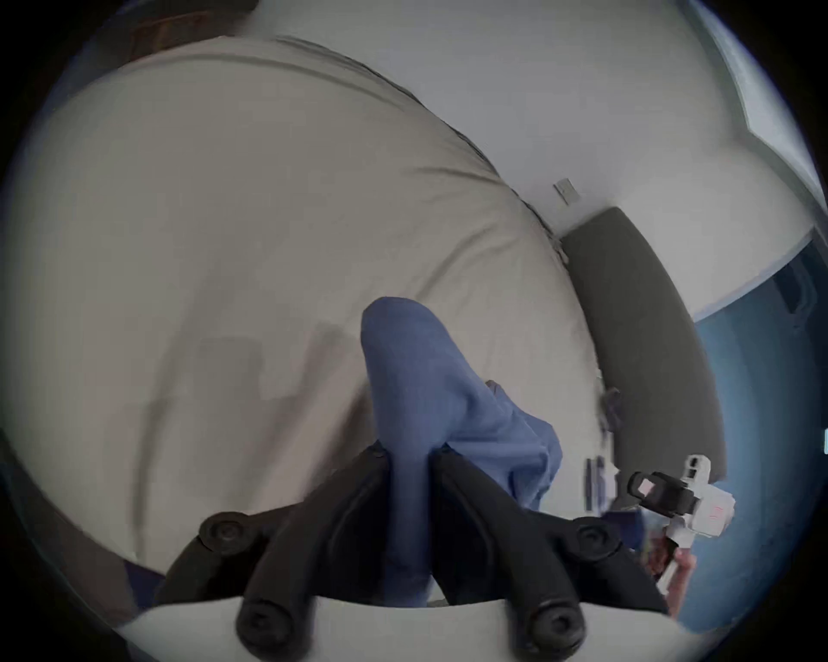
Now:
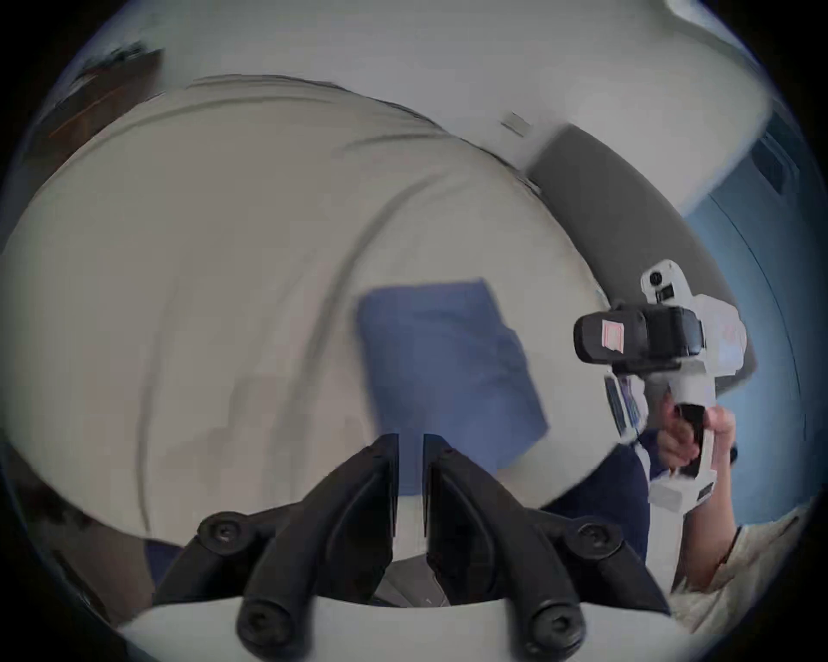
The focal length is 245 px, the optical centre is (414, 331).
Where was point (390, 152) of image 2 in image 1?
[454, 190]
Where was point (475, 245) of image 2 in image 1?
[510, 316]
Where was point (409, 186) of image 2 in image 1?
[466, 236]
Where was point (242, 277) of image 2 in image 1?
[291, 299]
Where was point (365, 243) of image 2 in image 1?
[421, 294]
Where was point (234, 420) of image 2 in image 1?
[259, 468]
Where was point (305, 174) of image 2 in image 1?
[375, 191]
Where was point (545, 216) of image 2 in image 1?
[568, 290]
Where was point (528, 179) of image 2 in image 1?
[561, 248]
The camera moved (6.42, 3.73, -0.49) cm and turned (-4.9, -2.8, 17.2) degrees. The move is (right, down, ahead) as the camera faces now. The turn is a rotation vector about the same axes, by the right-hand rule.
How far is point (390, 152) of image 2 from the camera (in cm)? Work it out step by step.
In image 1: (454, 190)
Lens distortion: too large to triangulate
Depth ≈ 47.1 cm
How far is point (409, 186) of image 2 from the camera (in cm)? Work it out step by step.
In image 1: (466, 236)
Lens distortion: too large to triangulate
Depth ≈ 41.1 cm
